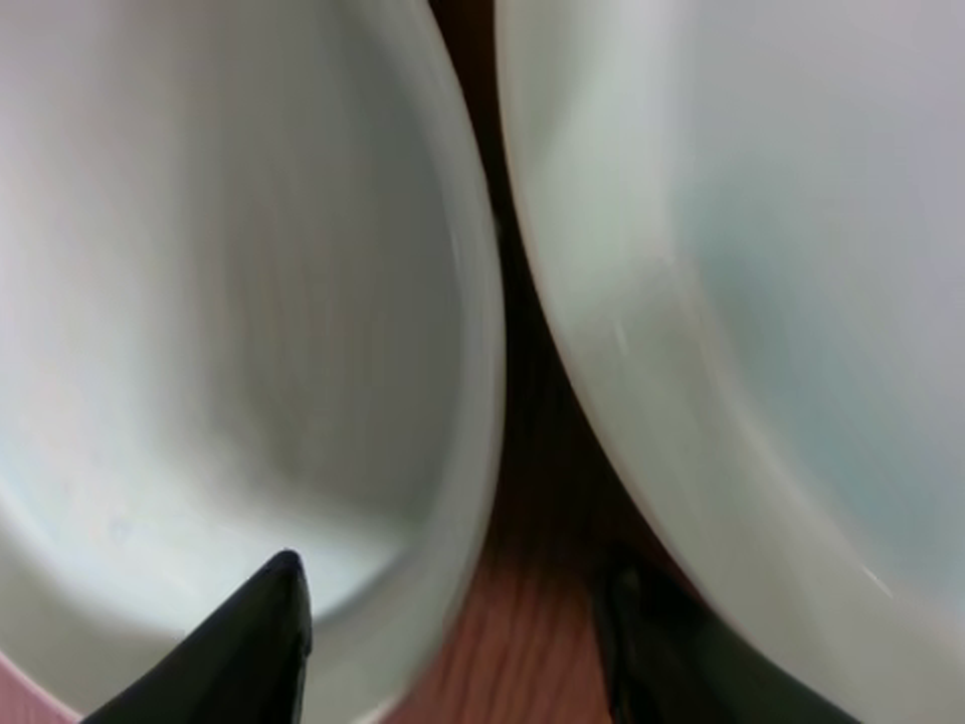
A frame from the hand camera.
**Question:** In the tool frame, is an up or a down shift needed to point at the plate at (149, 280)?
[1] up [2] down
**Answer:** [1] up

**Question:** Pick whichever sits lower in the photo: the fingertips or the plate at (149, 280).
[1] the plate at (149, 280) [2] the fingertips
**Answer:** [2] the fingertips

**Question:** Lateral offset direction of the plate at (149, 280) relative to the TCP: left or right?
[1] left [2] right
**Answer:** [1] left

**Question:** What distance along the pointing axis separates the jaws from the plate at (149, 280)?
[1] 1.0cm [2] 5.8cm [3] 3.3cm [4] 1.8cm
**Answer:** [2] 5.8cm

